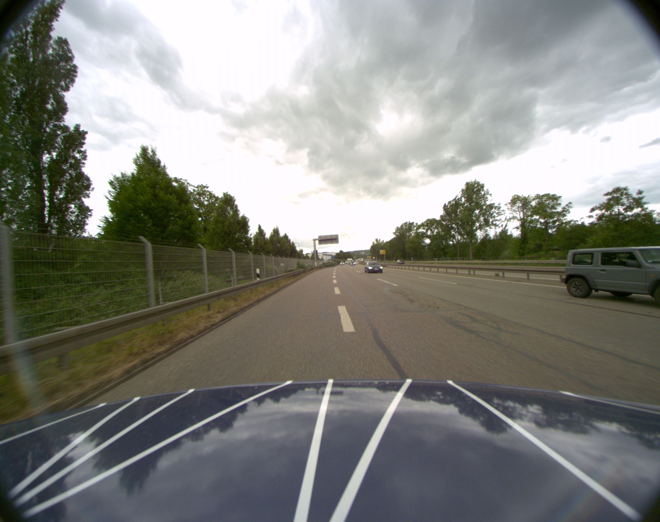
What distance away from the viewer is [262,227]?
26.0 metres

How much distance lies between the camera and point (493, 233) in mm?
57322

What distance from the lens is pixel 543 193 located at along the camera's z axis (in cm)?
3659

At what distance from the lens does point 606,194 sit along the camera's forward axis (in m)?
29.6

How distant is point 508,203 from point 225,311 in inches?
2102

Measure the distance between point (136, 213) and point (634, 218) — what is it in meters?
47.5

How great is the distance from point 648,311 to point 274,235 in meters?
32.2

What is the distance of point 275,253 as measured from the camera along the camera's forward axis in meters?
32.4

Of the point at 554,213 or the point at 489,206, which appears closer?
the point at 554,213

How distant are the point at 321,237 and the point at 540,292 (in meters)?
43.7

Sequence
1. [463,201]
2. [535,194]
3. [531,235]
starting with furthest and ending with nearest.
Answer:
[463,201] > [531,235] > [535,194]

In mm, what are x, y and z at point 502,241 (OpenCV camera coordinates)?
(40062, -5103, 54359)

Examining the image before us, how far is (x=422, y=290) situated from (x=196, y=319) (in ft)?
31.7

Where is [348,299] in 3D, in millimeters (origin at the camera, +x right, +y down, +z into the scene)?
(707, 1499, 9568)

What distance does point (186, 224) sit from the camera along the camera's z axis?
970 cm

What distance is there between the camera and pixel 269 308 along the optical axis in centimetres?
867

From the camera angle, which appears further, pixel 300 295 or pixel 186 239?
pixel 300 295

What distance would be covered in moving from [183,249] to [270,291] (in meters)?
4.60

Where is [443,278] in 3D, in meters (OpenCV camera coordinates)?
(8.63, 1.11, 17.83)

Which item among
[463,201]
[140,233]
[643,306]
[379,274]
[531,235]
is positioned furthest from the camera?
[463,201]

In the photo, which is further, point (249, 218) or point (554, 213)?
point (554, 213)

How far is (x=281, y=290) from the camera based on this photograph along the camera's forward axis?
13610mm

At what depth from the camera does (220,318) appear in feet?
22.9
